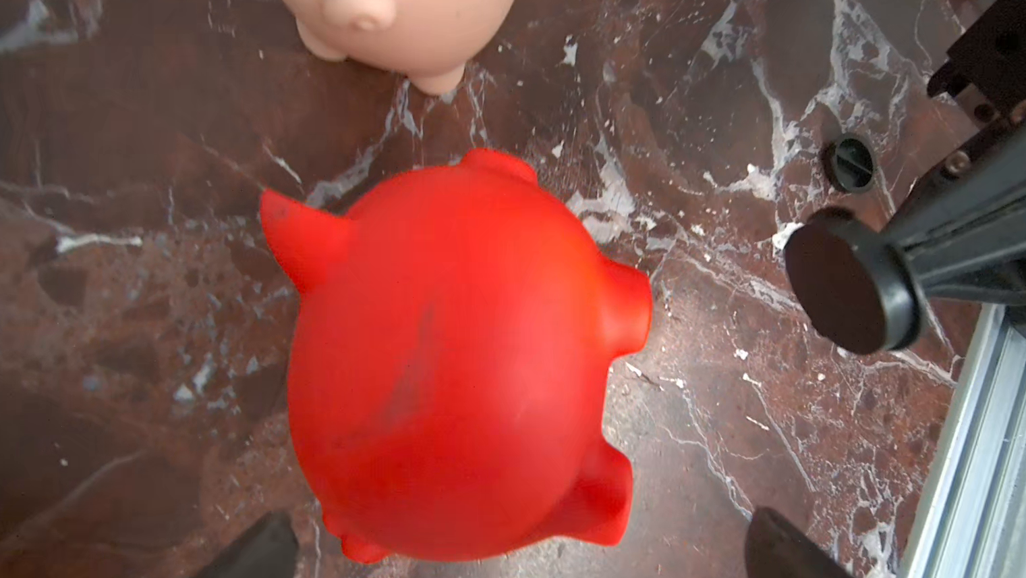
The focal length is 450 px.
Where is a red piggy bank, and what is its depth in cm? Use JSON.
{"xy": [469, 321], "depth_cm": 10.6}
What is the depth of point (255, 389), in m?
0.184
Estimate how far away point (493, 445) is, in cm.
10.4
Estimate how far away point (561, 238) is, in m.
0.118
